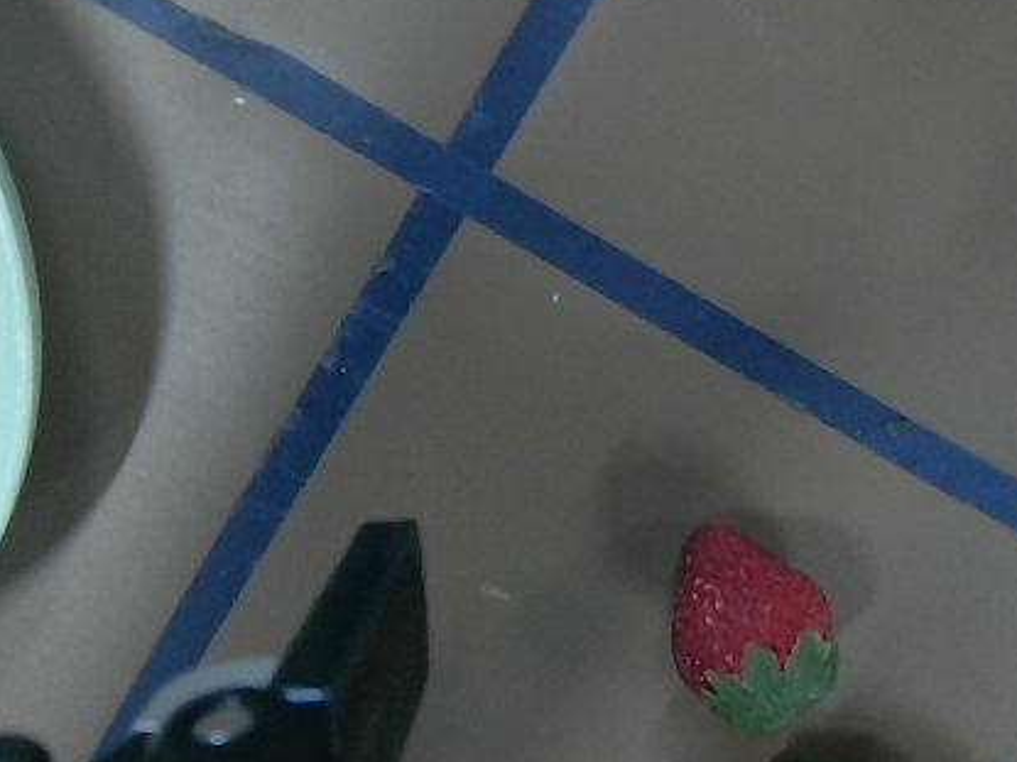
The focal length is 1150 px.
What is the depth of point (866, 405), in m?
0.229
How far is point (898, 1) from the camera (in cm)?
20.8
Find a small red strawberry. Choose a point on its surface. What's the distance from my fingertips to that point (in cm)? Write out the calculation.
Where the fingertips would meet: pixel (763, 551), depth ≈ 15.9 cm
Small red strawberry: pixel (751, 618), depth ≈ 21.7 cm
Forward = object depth - fingertip depth = 21.7 - 15.9 = 5.8 cm
Right of the fingertips ≈ 0.2 cm
Down from the fingertips ≈ 2.7 cm
Straight-line distance = √(forward² + right² + down²) = √(5.8² + 0.2² + 2.7²) = 6.4 cm
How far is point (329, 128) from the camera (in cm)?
21.2
